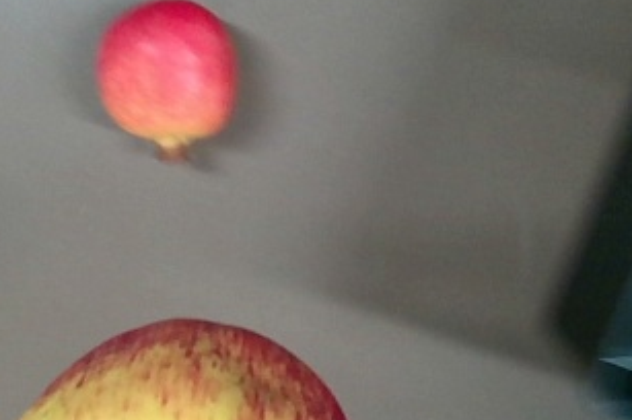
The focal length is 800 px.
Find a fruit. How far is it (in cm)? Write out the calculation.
Pixel: (167, 64)
Opposite edges: (97, 79), (235, 79)
Apparent size = 235 - 97 = 138 px
Real size ≈ 7.3 cm
Depth = focal length * real size / apparent size = 800 * 7.3 / 138 = 42.3 cm
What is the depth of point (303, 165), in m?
0.48
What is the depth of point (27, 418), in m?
0.14
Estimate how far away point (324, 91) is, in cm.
47.2
